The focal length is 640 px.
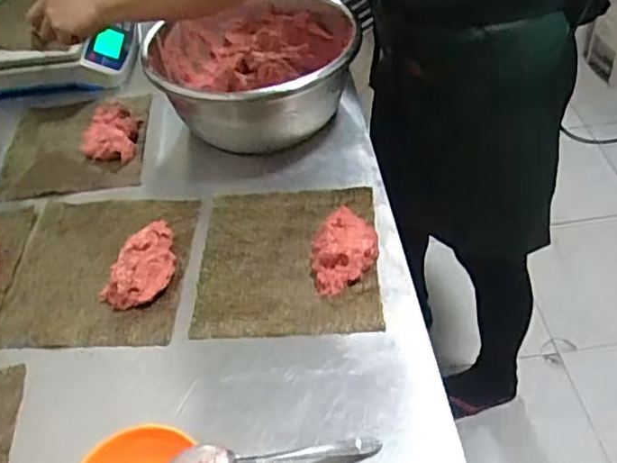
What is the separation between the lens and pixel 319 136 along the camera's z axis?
2.616 ft

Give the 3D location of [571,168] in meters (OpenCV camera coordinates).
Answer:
(0.745, -0.177, 1.796)

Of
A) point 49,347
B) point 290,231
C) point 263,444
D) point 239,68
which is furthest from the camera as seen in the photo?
point 239,68

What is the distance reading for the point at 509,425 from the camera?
1.344 metres

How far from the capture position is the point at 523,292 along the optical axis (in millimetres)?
1158

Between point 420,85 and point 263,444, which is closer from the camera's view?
point 263,444

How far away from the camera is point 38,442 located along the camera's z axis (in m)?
0.551

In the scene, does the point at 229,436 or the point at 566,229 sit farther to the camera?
the point at 566,229

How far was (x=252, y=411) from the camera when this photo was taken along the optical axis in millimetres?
553

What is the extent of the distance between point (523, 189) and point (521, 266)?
149 millimetres

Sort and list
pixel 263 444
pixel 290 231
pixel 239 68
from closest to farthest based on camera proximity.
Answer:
pixel 263 444
pixel 290 231
pixel 239 68

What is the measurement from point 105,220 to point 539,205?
2.192ft

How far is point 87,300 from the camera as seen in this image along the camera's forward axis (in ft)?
2.142

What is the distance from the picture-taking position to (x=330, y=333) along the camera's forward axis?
1.984 feet

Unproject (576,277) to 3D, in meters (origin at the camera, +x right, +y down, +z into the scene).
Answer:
(0.679, 0.118, 1.608)

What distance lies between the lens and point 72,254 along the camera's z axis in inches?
27.86

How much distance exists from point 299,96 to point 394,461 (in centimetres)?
40.2

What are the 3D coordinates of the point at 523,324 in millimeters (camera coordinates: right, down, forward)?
(420, 182, 1236)

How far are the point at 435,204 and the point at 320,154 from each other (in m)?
0.379

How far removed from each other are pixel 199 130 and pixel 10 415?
1.259 feet

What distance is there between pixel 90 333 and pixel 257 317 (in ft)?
0.543

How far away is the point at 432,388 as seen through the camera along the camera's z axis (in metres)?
0.537
